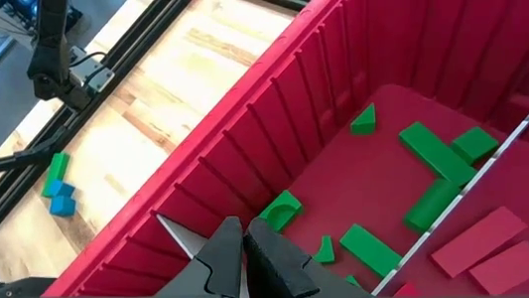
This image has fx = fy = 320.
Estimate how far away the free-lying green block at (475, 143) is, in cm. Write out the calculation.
Physical size: about 3.7 cm
Edge pixels: (461, 157), (486, 133)
Size in the image = sqrt((486 - 461)^2 + (157 - 133)^2) = 35 px
Distance = focal length * physical size / size in the image = 320 * 3.7 / 35 = 33.8 cm
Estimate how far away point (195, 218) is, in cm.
32.0
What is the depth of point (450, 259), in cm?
33.0
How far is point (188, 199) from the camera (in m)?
0.295
